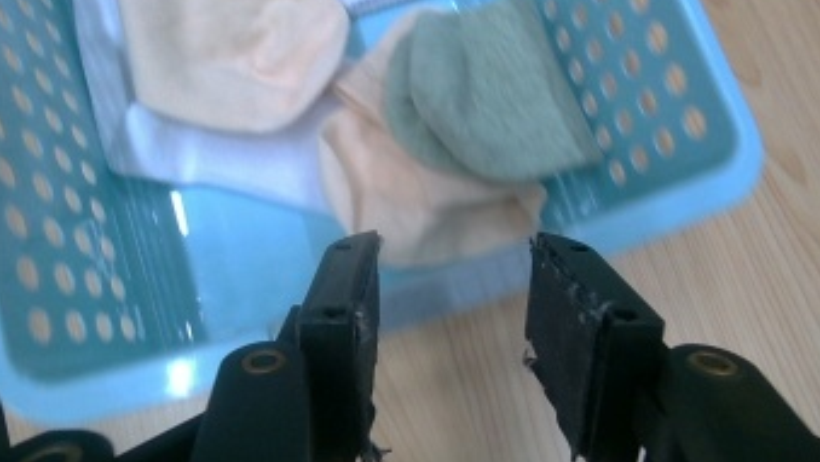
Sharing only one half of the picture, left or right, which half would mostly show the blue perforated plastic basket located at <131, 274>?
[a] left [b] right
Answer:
[a]
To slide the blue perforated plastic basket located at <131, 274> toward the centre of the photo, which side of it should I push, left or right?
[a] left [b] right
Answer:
[a]
